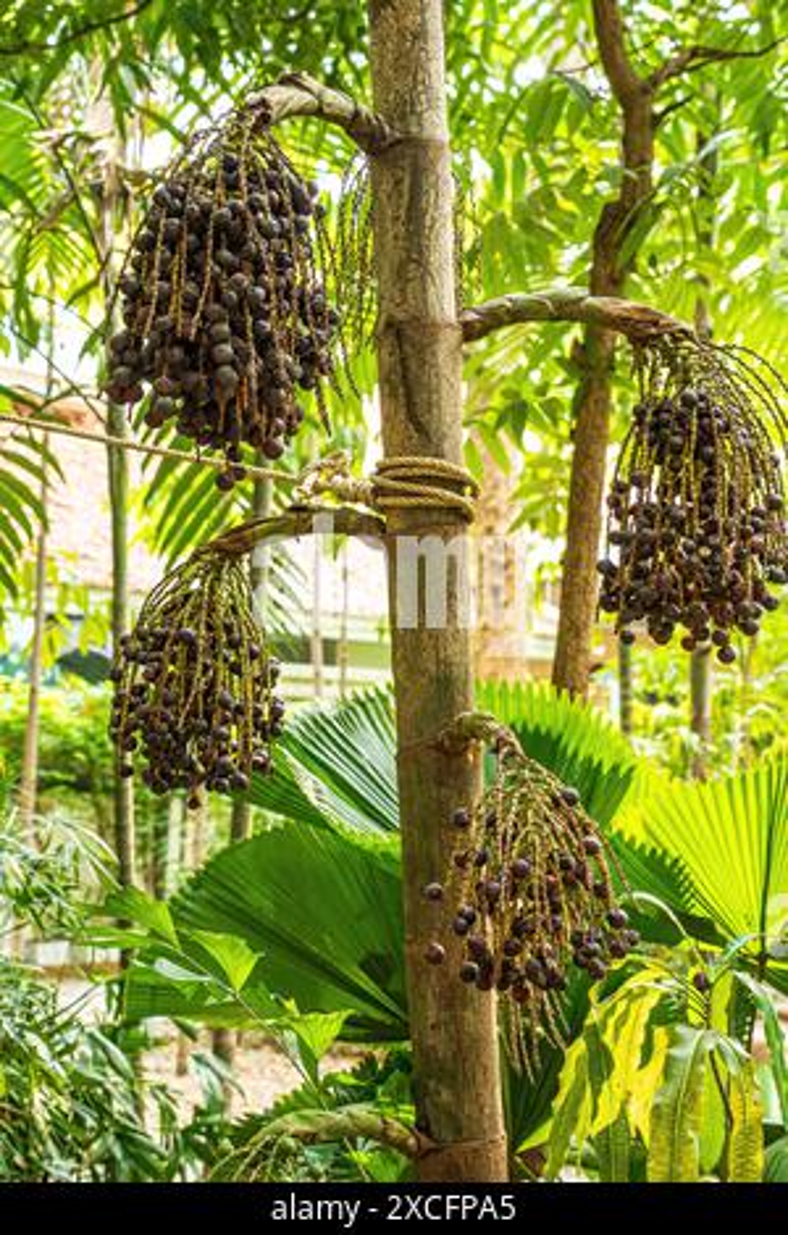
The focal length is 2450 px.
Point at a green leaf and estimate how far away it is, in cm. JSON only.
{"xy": [678, 1110], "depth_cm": 476.0}
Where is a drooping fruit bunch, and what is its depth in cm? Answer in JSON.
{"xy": [227, 298], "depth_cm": 449.8}
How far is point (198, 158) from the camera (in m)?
4.623
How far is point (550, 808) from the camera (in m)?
4.774
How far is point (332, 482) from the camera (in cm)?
518.5
